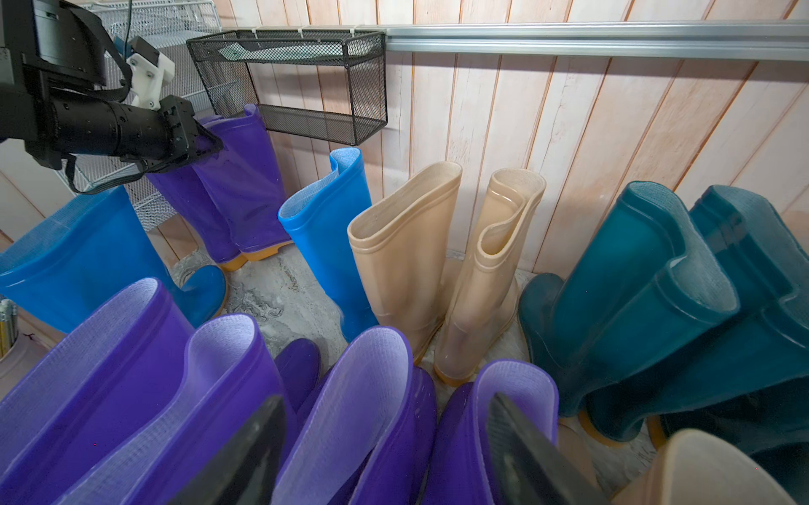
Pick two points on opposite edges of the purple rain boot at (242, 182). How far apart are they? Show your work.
Actual span ≈ 26.5 cm
Opposite edges: (218, 118), (271, 255)
Apparent span = √((271 − 218)² + (255 − 118)²) = 147 px
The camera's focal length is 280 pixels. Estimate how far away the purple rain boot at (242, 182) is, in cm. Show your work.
Depth = focal length × actual span / apparent span = 280 × 26.5 / 147 = 50.5 cm
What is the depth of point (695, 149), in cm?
38.3
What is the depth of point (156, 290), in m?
0.217
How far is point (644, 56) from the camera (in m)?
0.361
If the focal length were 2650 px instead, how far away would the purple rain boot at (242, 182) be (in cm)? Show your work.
Depth = focal length × actual span / apparent span = 2650 × 26.5 / 147 = 477.7 cm
